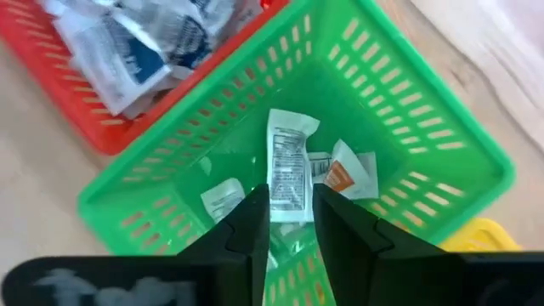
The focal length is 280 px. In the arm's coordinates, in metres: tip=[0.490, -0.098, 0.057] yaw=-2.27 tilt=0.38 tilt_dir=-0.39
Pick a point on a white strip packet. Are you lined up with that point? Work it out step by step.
White strip packet: pixel (290, 166)
Where the gripper would land: (299, 185)
Gap right in the image ≈ -0.005 m
Gap up in the image ≈ 0.011 m
Image right, in the arm's axes = (cos(yaw), sin(yaw)) = (cos(-2.27), sin(-2.27)) = (-0.644, -0.765)
Image up, in the arm's axes = (-sin(yaw), cos(yaw)) = (0.765, -0.644)
Move = gap right * image right + gap up * image up = -0.005 * (-0.644, -0.765) + 0.011 * (0.765, -0.644) = (0.012, -0.003) m
Target = tip + move = (0.490, -0.098) + (0.012, -0.003) = (0.502, -0.101) m
Distance to move = sqrt(0.012^2 + (-0.003)^2) = 0.012 m
Lined up (within 0.02 m)? 0.012 < 0.02, so yes
